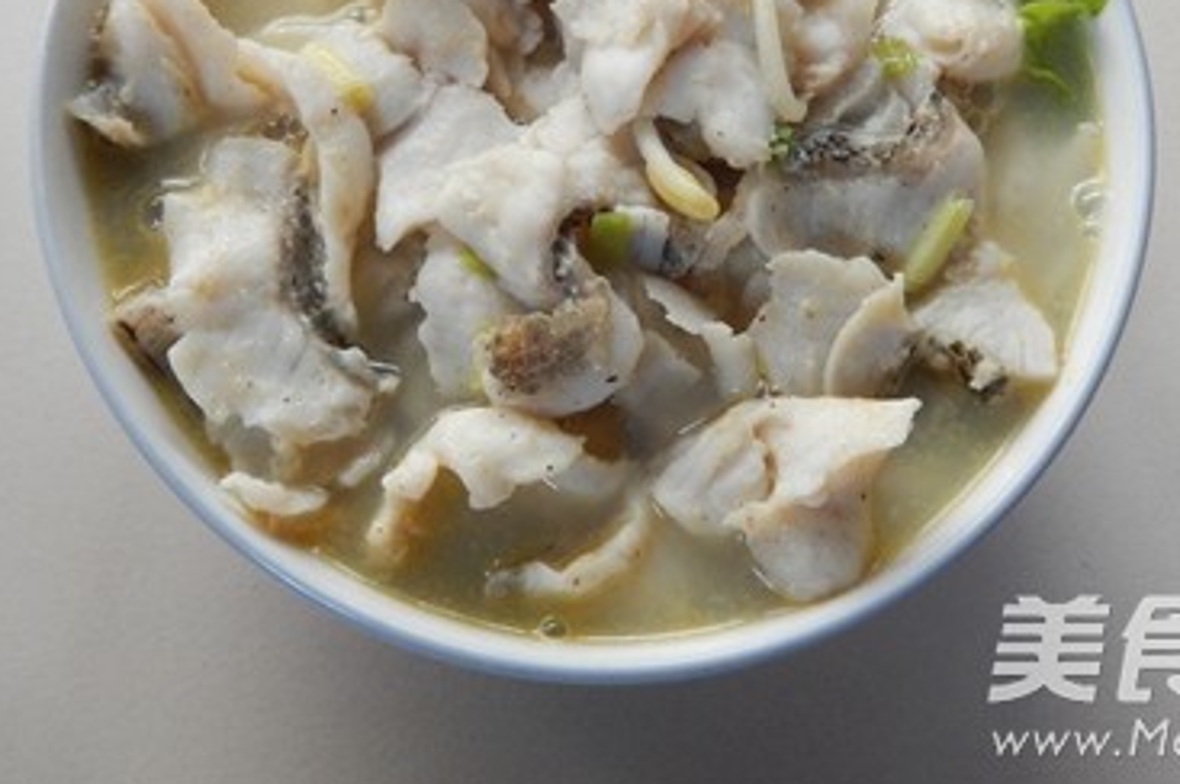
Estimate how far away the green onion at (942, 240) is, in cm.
22.2
